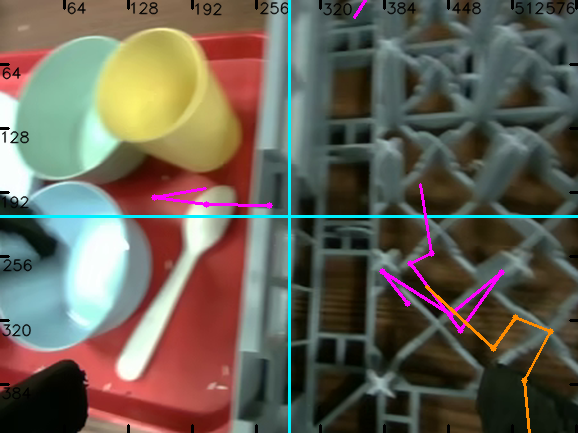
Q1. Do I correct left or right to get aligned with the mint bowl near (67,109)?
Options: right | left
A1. left

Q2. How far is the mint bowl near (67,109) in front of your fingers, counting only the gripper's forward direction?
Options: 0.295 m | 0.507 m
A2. 0.295 m

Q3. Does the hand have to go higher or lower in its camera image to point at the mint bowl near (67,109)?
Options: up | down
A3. up

